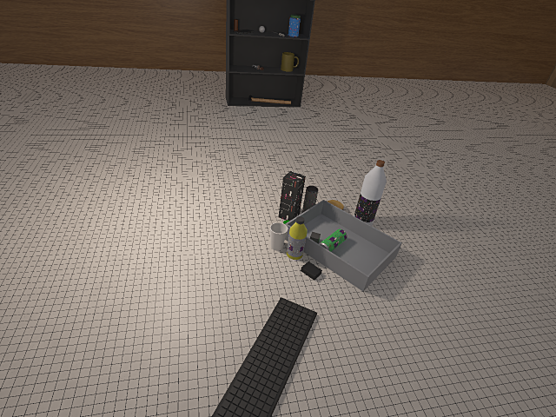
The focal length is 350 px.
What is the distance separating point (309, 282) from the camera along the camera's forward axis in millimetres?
1248

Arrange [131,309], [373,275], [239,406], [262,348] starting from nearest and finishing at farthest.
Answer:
[239,406] → [262,348] → [131,309] → [373,275]

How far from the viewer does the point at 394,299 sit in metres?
1.224

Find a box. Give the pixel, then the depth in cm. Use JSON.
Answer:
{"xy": [291, 195], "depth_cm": 144.1}

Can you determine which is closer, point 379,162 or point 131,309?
point 131,309

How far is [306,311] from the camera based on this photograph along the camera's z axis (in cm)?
112.6

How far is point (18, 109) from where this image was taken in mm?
2172

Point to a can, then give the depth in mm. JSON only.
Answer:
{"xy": [334, 240], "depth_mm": 1366}

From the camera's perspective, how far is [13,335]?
38.76 inches

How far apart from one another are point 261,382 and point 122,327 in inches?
17.47

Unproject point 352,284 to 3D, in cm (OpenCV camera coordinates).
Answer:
(26.7, 27.4, 126.1)

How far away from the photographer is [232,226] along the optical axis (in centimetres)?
145.9

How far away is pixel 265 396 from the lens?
2.951 ft

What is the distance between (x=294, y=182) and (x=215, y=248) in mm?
406

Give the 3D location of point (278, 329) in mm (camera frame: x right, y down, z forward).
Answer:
(1, 369, 1065)

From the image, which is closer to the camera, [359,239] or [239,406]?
[239,406]

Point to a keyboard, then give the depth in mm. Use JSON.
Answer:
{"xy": [268, 363], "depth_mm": 975}

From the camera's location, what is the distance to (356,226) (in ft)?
4.832

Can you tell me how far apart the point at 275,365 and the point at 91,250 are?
789mm

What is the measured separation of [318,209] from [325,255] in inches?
11.73

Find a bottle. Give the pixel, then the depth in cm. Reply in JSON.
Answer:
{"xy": [296, 239], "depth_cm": 127.4}
